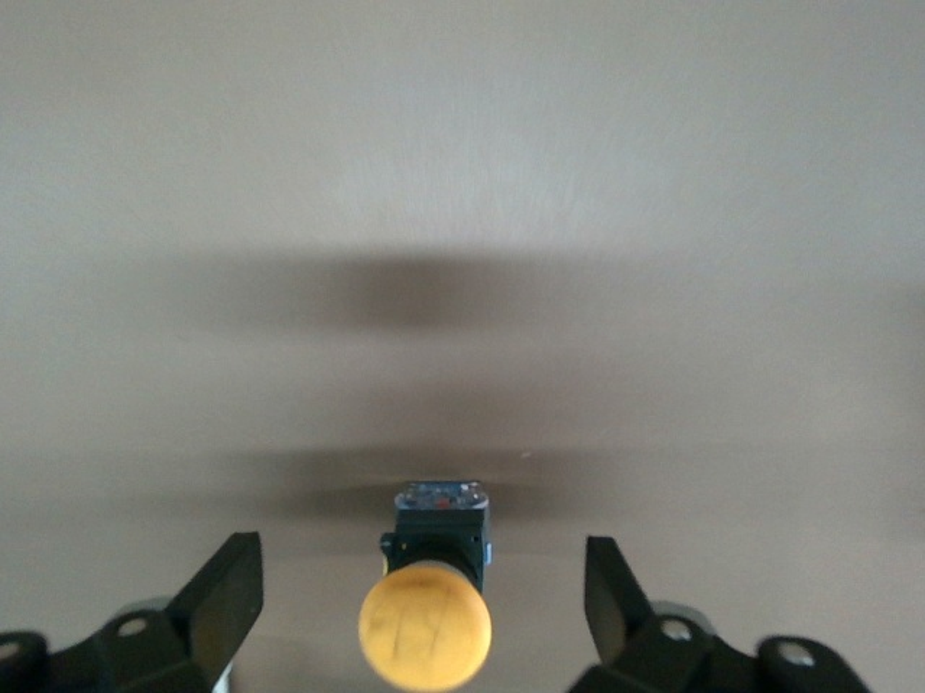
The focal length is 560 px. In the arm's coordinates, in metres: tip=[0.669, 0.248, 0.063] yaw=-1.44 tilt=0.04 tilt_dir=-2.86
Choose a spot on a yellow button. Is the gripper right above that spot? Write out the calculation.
Yellow button: at (427, 620)
Spot straight below the gripper: (429, 552)
Error right in the image ≈ -0.001 m
Error up in the image ≈ -0.013 m
Image right, in the arm's axes = (cos(yaw), sin(yaw)) = (cos(-1.44), sin(-1.44)) = (0.130, -0.991)
Image up, in the arm's axes = (-sin(yaw), cos(yaw)) = (0.991, 0.130)
Move = error right * image right + error up * image up = -0.001 * (0.130, -0.991) + (-0.013) * (0.991, 0.130) = (-0.013, -0.001) m
New position = tip + move = (0.669, 0.248) + (-0.013, -0.001) = (0.656, 0.247) m
Length of the move = sqrt((-0.013)^2 + (-0.001)^2) = 0.013 m
Lined up (within 0.02 m)? 0.013 < 0.02, so yes
